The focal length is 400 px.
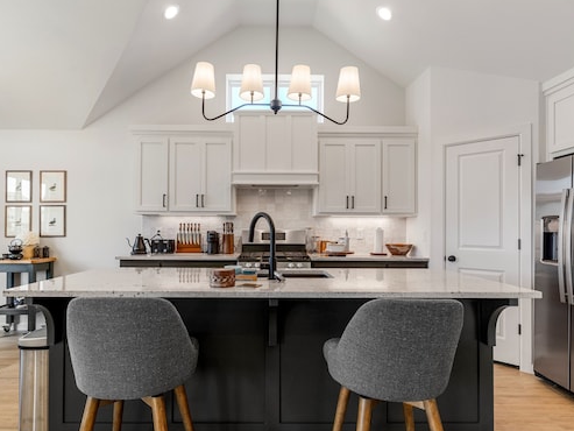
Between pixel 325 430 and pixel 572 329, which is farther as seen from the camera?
pixel 572 329

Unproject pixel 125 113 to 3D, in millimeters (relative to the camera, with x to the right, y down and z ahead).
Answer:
(-1970, -1236, 4861)

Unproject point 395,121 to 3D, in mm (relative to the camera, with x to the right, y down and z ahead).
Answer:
(1329, -1152, 5052)

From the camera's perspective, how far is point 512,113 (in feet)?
12.6

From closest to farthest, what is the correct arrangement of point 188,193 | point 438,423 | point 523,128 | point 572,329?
1. point 438,423
2. point 572,329
3. point 523,128
4. point 188,193

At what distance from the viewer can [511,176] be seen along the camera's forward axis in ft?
12.3

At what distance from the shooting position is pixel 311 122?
14.8ft

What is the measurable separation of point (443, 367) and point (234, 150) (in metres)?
3.41

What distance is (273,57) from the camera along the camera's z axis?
5.06 m

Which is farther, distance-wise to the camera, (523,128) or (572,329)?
(523,128)

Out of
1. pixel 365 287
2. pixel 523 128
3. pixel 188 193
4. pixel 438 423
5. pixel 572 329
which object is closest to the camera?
pixel 438 423

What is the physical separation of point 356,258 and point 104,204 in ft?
10.0

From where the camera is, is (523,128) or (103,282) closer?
(103,282)

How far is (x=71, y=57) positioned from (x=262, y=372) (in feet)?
12.1

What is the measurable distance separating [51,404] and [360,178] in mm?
3584

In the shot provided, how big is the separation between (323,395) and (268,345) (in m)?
0.40

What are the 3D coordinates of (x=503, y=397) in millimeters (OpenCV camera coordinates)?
(1606, 1356, 3030)

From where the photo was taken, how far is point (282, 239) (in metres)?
4.86

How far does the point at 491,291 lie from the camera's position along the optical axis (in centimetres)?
189

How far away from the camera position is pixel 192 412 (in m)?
2.13

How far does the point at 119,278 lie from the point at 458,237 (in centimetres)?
321

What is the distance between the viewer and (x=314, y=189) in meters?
4.72

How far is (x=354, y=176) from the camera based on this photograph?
15.2ft
